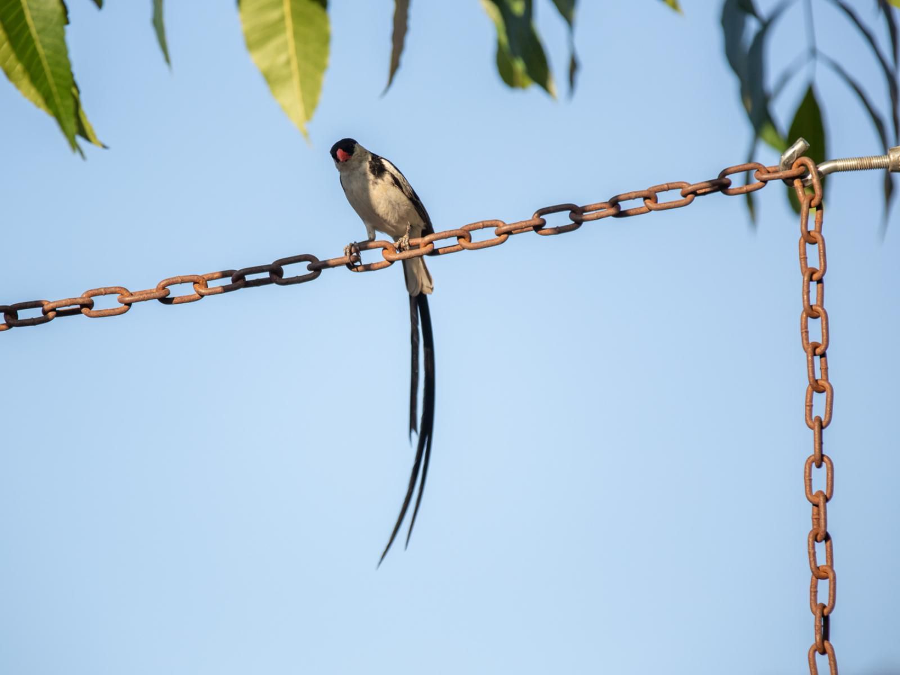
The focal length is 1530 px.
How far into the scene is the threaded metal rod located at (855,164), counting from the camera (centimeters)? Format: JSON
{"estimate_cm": 109.0}

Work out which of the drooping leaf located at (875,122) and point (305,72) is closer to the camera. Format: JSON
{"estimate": "point (305,72)"}

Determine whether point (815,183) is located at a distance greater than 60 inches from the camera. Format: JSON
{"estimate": false}

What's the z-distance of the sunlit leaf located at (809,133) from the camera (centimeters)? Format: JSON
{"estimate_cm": 113.0}

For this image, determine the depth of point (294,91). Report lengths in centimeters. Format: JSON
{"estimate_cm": 83.8}

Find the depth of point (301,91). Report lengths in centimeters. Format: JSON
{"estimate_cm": 83.9}

